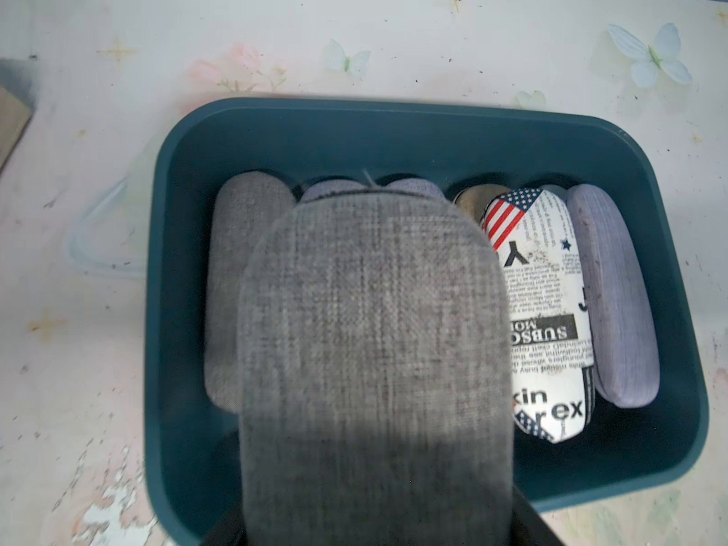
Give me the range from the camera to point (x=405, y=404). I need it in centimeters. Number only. 5.9
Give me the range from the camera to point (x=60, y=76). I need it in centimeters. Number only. 26.9
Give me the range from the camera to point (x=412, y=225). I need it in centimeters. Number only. 6.4
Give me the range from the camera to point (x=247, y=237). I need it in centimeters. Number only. 21.7
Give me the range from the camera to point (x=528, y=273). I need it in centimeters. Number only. 19.5
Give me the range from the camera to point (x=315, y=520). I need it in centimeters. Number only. 5.9
